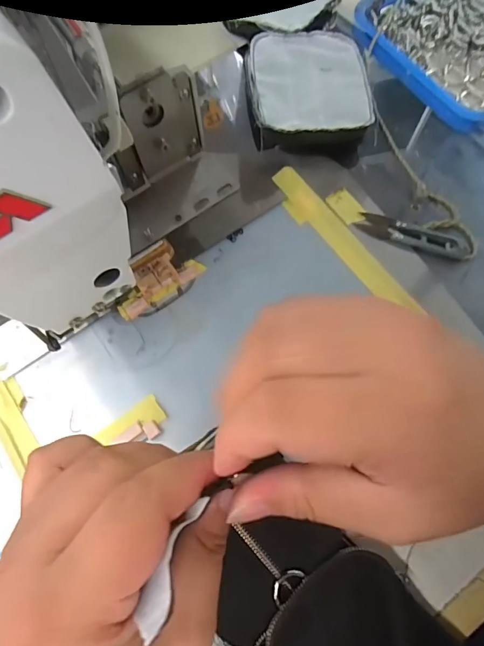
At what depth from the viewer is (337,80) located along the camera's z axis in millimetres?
420

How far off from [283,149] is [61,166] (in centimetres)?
30.5

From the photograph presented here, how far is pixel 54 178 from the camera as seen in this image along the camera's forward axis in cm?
16.8

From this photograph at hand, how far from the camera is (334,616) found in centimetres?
27.3

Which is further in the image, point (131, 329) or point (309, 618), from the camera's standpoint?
point (131, 329)

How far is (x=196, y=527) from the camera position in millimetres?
159

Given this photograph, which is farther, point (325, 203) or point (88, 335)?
point (325, 203)

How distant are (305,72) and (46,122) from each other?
0.361 metres

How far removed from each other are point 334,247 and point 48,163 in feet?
0.906

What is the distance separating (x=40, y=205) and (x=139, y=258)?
0.173 metres

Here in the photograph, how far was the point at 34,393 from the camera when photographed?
0.347 m

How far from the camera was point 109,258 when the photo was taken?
0.798 feet

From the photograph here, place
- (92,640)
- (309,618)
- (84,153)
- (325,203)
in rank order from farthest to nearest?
(325,203)
(309,618)
(84,153)
(92,640)

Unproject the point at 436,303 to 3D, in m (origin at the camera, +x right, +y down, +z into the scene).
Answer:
(0.176, -0.018, 0.366)

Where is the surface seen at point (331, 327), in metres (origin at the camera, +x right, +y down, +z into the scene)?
(0.031, 0.001, 0.138)

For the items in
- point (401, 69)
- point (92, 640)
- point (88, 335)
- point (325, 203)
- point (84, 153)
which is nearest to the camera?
point (92, 640)

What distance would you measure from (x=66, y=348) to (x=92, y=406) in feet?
0.194

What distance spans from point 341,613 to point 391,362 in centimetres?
23.9

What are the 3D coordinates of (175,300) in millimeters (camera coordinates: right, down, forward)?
(-61, -21, 373)

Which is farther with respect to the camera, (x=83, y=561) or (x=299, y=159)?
(x=299, y=159)

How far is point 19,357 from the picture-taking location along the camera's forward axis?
1.182 ft

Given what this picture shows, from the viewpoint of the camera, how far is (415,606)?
28.8cm

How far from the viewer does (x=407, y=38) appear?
0.475 metres
